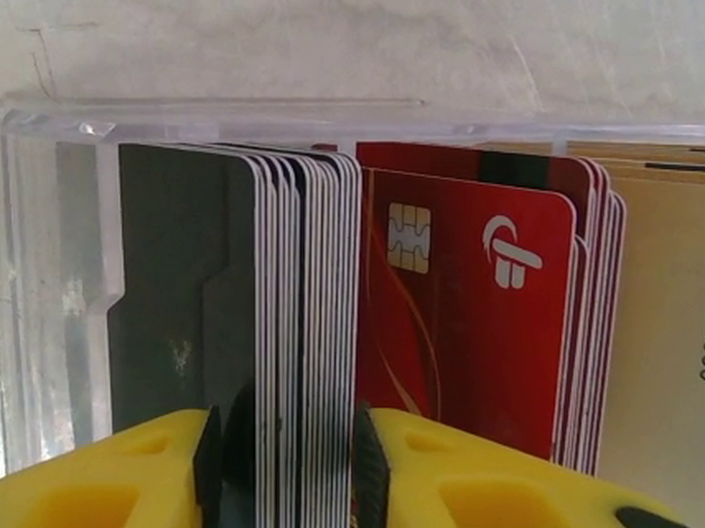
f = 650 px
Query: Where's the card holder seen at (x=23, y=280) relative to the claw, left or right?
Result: Left
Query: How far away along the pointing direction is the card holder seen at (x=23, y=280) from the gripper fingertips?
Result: Around 1.6 inches
